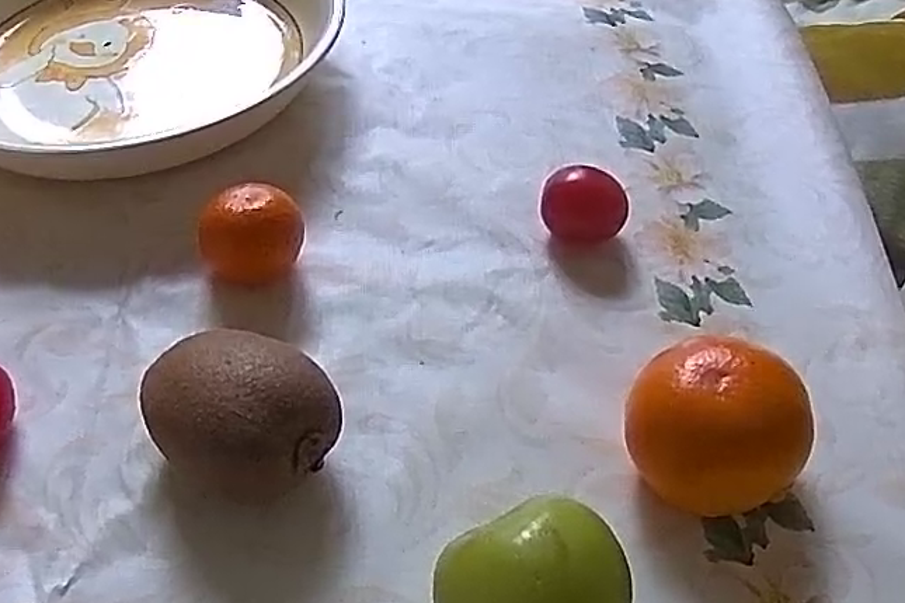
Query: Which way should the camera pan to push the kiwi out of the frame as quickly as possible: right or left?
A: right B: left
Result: A
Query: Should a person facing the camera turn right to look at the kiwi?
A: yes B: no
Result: A
